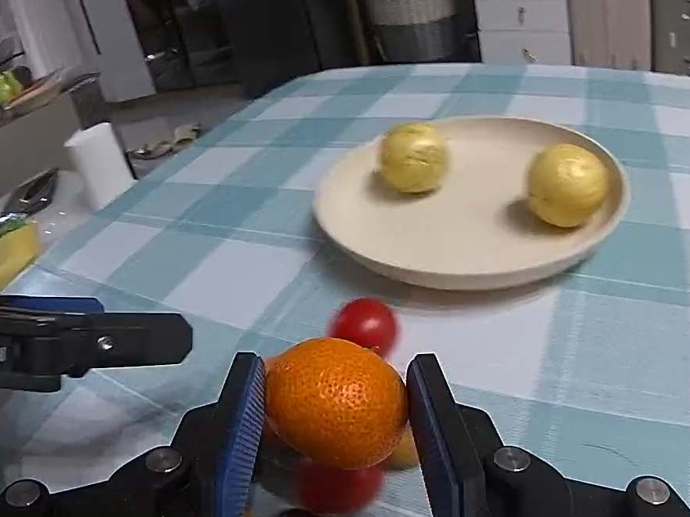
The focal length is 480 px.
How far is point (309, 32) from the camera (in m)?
2.01
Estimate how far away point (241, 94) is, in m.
2.50
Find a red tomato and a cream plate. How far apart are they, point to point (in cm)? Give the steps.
Red tomato: at (366, 319), depth ≈ 22.2 cm
Cream plate: at (470, 235), depth ≈ 29.5 cm
Offset in the image plane ≈ 8.2 cm
Depth offset = 29.5 - 22.2 = 7.3 cm
Total distance = √(offset in the image plane² + depth offset²) = √(8.2² + 7.3²) = 11.0 cm
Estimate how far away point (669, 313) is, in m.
0.21
